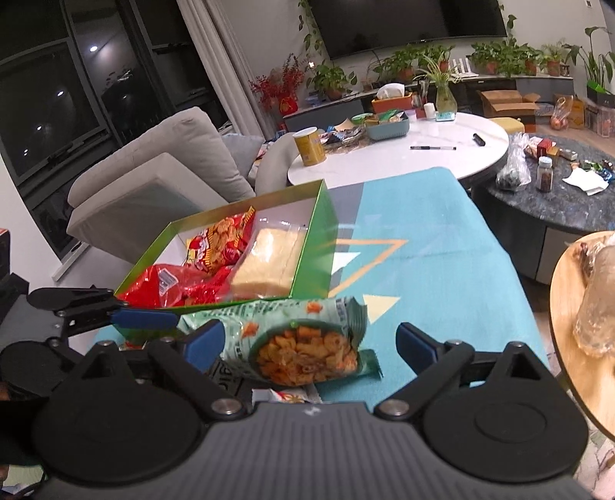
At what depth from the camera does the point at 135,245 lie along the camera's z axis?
2.492ft

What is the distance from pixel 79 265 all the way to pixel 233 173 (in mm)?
868

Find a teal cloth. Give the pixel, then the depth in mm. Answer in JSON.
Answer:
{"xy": [423, 250], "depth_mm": 289}

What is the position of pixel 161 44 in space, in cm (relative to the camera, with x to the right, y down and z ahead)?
(-109.8, -156.4, 145.8)

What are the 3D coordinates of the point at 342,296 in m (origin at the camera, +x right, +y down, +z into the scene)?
(0.032, 0.040, 0.280)

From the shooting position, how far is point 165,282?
0.28m

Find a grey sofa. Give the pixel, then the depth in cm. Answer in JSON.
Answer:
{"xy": [154, 173], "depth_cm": 49.8}

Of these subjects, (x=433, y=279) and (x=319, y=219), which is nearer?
(x=433, y=279)

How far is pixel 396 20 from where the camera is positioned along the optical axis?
1607mm

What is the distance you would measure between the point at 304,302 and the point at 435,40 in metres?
2.49

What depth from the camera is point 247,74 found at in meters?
2.08

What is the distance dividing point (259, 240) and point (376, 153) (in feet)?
2.11

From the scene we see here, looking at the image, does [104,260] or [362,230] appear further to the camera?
[104,260]

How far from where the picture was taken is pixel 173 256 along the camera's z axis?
0.43 m

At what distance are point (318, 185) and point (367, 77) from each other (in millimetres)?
2207

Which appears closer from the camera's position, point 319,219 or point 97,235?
point 319,219

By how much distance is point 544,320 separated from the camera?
0.56 m

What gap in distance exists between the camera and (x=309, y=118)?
7.116 feet

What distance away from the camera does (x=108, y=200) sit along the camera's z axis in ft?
1.82
